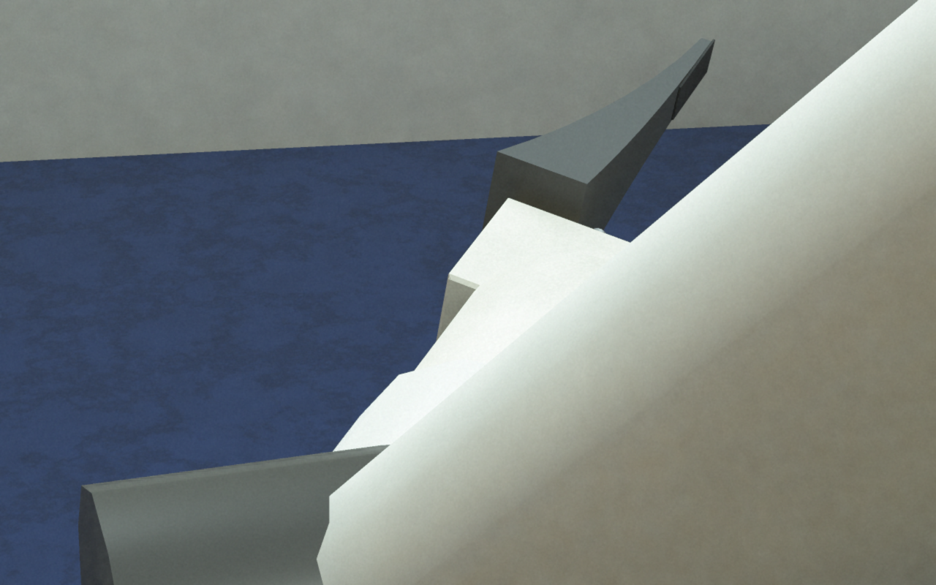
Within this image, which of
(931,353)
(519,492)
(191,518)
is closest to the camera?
(931,353)

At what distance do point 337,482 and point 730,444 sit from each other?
0.122 metres

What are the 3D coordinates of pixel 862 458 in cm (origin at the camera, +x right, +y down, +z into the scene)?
(6.1, 2.6, 35.2)

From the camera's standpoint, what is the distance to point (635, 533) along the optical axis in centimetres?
37.9

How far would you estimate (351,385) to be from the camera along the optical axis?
2658 mm

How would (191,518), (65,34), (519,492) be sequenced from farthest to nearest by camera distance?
(65,34)
(191,518)
(519,492)

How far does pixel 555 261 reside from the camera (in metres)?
0.562

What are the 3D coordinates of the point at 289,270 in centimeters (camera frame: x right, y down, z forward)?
(-23.3, -2.9, 295.5)

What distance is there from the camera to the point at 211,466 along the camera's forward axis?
97.72 inches

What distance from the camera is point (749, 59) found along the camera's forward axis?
11.165 ft

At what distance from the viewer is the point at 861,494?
14.01 inches

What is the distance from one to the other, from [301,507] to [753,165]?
133mm

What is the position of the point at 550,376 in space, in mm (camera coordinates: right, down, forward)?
(14, 15, 393)

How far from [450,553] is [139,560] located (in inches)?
2.64

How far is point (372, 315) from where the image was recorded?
2.832 m

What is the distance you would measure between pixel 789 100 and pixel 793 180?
10.270 ft

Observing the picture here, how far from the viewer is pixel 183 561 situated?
0.438 metres

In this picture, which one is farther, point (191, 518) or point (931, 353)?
point (191, 518)

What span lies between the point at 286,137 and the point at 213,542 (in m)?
2.926

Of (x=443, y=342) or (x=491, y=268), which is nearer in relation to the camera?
(x=443, y=342)

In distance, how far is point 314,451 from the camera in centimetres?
251.3

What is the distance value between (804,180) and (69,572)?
200.6cm

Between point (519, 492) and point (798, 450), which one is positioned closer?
point (798, 450)
